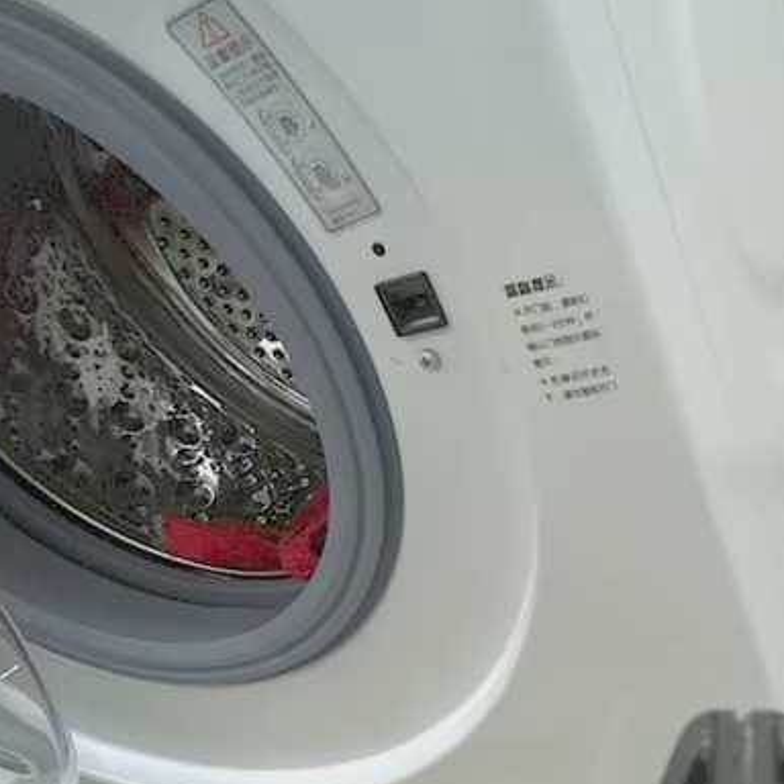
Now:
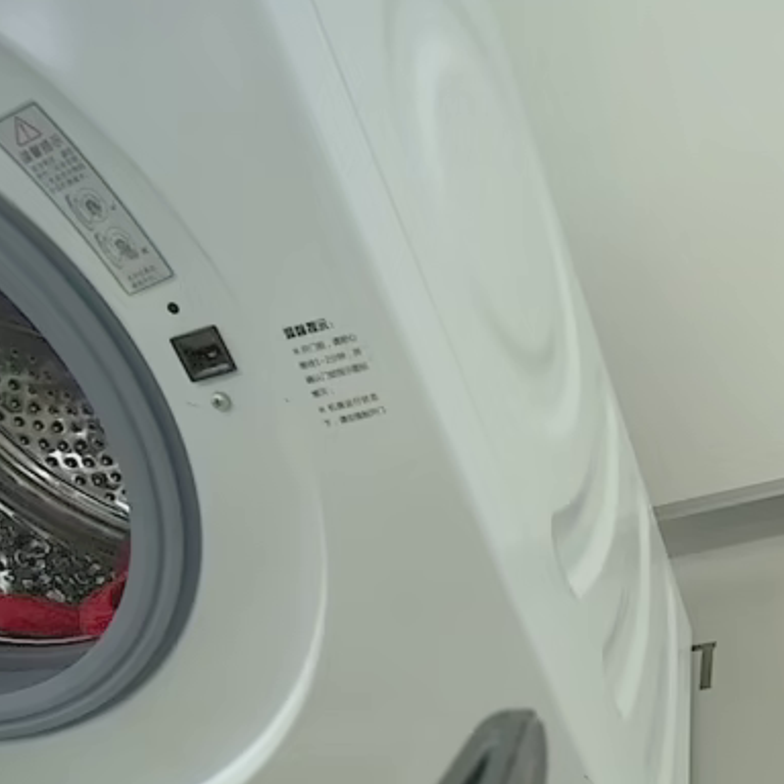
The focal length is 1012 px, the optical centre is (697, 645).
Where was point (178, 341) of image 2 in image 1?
[383, 289]
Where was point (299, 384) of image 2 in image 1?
[518, 351]
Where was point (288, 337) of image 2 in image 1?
[510, 296]
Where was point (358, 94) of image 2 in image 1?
out of view
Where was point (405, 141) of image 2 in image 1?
[656, 32]
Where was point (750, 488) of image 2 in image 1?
out of view
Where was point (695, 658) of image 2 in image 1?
out of view
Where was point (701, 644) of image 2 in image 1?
out of view
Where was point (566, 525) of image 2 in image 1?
out of view
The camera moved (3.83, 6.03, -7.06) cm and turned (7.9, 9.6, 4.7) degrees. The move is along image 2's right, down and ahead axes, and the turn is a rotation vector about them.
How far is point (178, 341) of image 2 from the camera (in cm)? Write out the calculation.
Same point in image 1: (383, 289)
Lens distortion: small
With the camera's turn undone = (383, 289) rotated by (-7.9, -9.6, -4.7) degrees = (177, 455)
Shift in y = 455 − 341 = 114 px
Pixels from centre = 455 − 645 = -190 px
Depth = (focal length × move down − pixels from centre × move ahead) ÷ shift = (1012 × 6.03 − (-190) × (-7.06)) ÷ 114 = (6102.36 − 1341.4) ÷ 114 = 4760.96 ÷ 114 = 41.8 cm
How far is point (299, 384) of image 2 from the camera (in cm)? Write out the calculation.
Same point in image 1: (518, 351)
Lens distortion: small
With the camera's turn undone = (518, 351) rotated by (-7.9, -9.6, -4.7) degrees = (325, 510)
Shift in y = 510 − 384 = 126 px
Pixels from centre = 510 − 645 = -135 px
Depth = (focal length × move down − pixels from centre × move ahead) ÷ shift = (1012 × 6.03 − (-135) × (-7.06)) ÷ 126 = (6102.36 − 953.1) ÷ 126 = 5149.26 ÷ 126 = 40.9 cm
